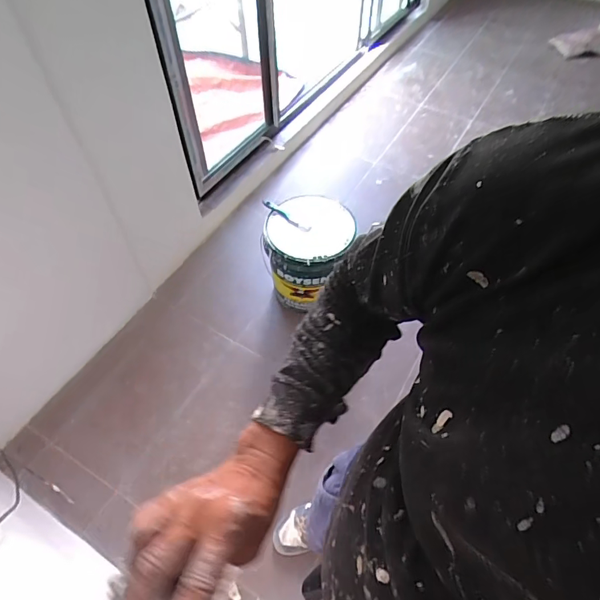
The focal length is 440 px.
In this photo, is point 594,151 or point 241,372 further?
point 241,372

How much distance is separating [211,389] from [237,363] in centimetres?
14.1

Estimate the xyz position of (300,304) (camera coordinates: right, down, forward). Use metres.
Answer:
(0.001, 0.019, 1.747)

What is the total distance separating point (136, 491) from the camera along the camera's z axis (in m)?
1.408

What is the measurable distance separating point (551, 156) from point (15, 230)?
1.842m

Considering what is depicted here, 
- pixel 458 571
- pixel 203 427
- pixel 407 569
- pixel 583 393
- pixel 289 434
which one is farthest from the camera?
pixel 203 427

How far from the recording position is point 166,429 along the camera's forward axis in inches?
59.35

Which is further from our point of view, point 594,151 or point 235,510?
point 235,510

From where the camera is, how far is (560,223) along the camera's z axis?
18.4 cm

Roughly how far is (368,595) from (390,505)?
0.063 m

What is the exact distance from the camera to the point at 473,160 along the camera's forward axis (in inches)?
8.91

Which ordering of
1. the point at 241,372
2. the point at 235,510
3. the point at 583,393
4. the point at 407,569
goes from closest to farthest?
the point at 583,393 → the point at 407,569 → the point at 235,510 → the point at 241,372

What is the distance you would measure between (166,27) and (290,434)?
3.973 ft

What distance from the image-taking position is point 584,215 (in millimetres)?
177

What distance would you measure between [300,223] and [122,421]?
0.979 m

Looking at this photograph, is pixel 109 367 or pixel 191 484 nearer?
pixel 191 484

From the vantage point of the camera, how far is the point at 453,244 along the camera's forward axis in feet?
0.762

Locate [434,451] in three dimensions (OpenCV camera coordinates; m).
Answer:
(0.075, 0.084, 0.243)

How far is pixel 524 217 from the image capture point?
195 millimetres

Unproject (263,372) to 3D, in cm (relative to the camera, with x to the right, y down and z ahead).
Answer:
(-14.2, 27.8, 169.2)

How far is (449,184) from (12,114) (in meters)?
1.416

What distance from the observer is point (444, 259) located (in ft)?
0.798

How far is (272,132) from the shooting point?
2429 millimetres
